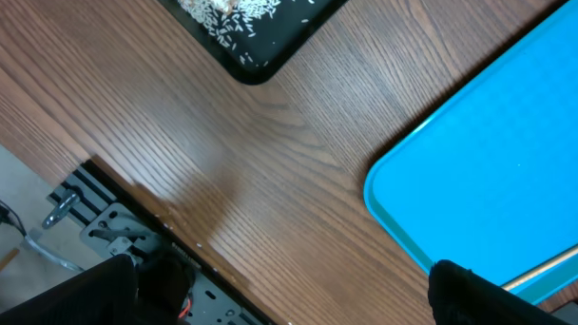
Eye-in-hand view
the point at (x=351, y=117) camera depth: 337 mm.
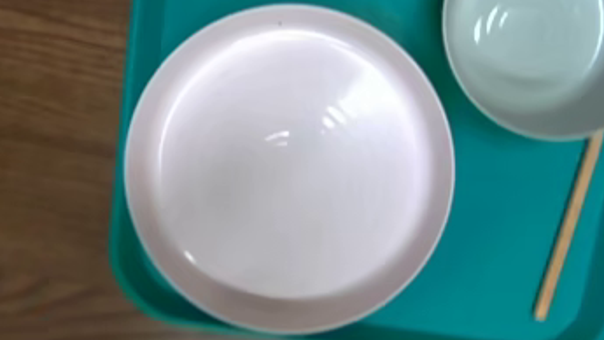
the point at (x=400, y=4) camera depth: 332 mm.
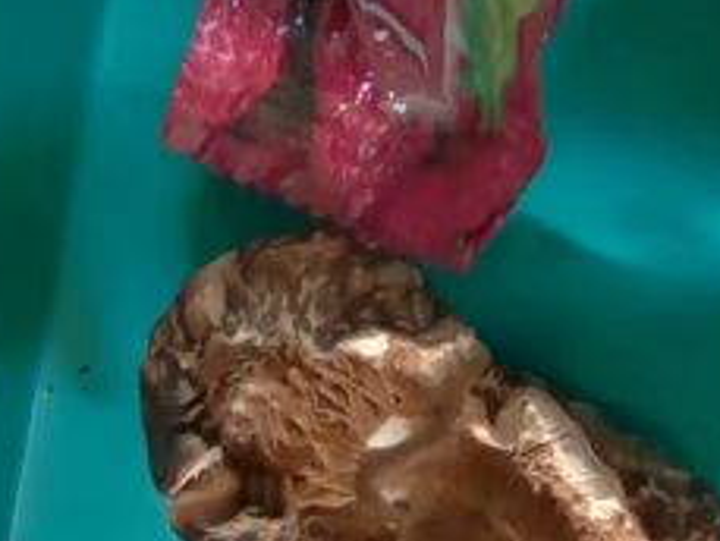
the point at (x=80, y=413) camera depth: 121 mm.
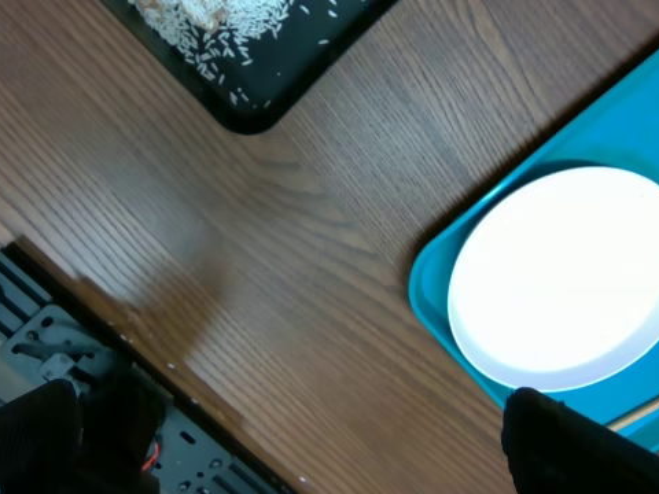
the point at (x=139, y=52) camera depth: 290 mm.
